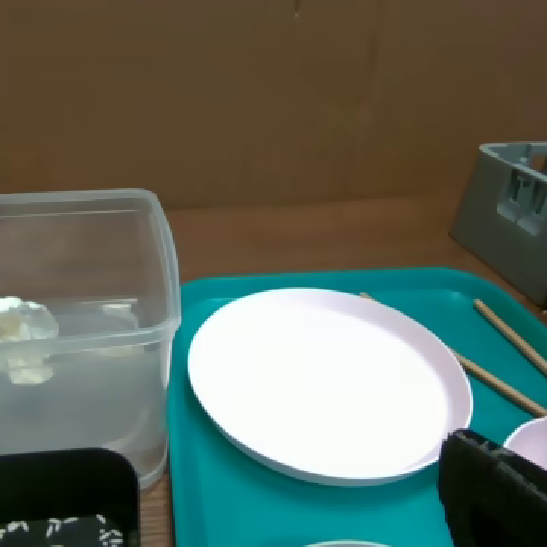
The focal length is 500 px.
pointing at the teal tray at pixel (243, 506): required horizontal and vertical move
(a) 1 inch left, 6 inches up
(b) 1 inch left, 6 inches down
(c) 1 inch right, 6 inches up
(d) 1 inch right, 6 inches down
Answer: (d) 1 inch right, 6 inches down
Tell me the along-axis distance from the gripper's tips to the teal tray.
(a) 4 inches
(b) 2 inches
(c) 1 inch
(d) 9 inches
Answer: (a) 4 inches
